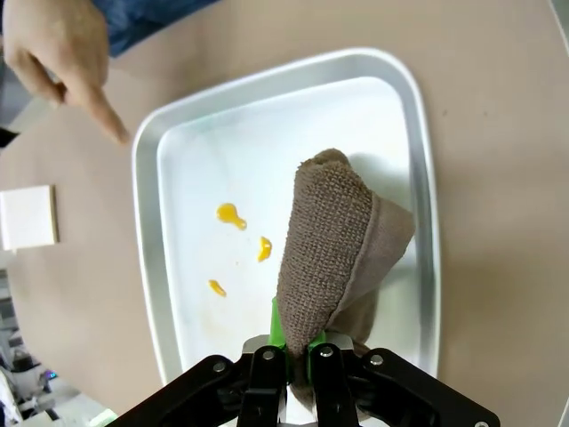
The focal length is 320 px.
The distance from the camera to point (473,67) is 20.4 cm.
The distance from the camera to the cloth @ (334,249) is 10.7 cm.
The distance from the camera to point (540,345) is 18.9 cm.
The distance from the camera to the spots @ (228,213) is 31.1 cm.
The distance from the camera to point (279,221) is 28.8 cm.
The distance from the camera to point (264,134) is 28.8 cm.
